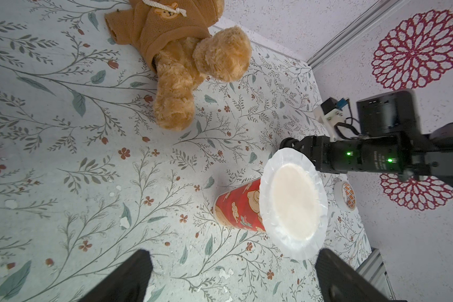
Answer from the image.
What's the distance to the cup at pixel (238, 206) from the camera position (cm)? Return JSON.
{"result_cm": 26.0}
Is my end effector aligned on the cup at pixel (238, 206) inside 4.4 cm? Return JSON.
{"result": false}
